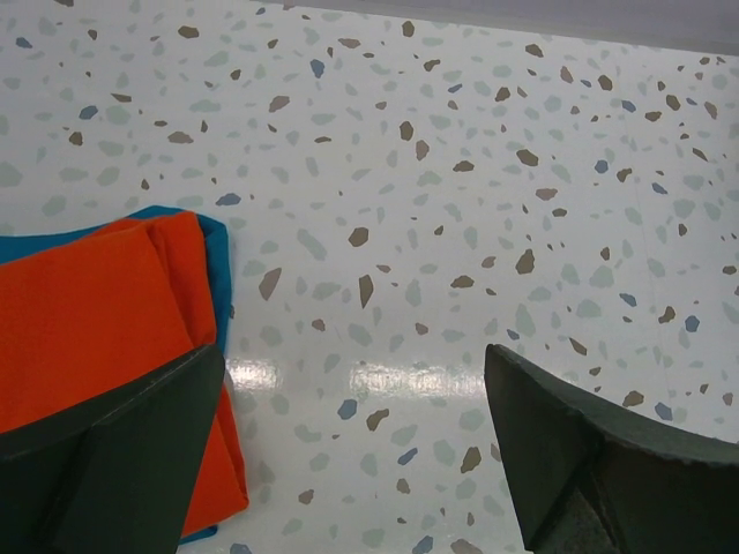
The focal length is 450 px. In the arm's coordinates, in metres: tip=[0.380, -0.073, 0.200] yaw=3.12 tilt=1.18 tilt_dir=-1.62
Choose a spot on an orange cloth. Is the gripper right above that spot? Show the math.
Orange cloth: pixel (124, 291)
Where the gripper would land: (343, 400)
Gap right in the picture ≈ -0.142 m
Gap up in the picture ≈ 0.061 m
Picture right, in the arm's axes = (cos(yaw), sin(yaw)) = (cos(3.12), sin(3.12)) = (-1.000, 0.022)
Picture up, in the arm's axes = (-sin(yaw), cos(yaw)) = (-0.022, -1.000)
Move = gap right × picture right + gap up × picture up = -0.142 × (-1.000, 0.022) + 0.061 × (-0.022, -1.000) = (0.141, -0.064) m
Target = tip + move = (0.380, -0.073) + (0.141, -0.064) = (0.521, -0.137) m
Distance to move = √(0.141² + (-0.064)²) = 0.155 m
Lined up (within 0.02 m)? 0.155 ≥ 0.02, so no
